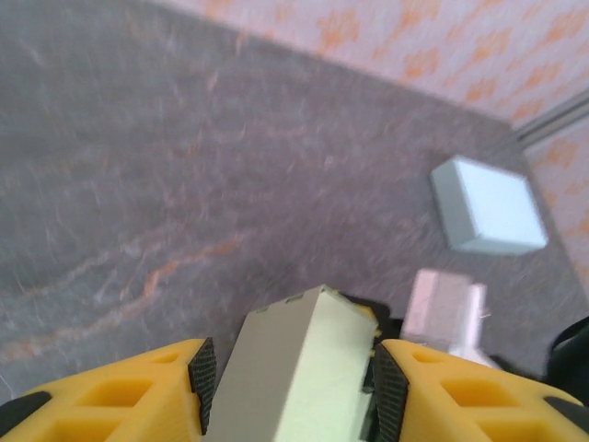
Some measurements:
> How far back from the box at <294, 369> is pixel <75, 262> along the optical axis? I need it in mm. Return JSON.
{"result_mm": 58}
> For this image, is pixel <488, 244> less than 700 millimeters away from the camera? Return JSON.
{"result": true}
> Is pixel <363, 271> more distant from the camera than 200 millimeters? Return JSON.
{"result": true}
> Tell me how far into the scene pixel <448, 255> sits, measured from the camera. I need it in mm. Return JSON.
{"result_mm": 426}
